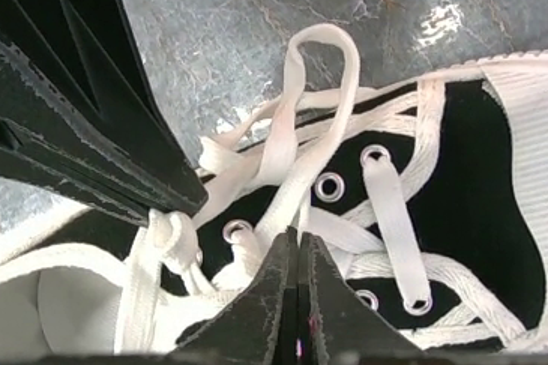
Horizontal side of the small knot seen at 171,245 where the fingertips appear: right
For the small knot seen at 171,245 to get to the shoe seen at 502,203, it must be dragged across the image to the right.
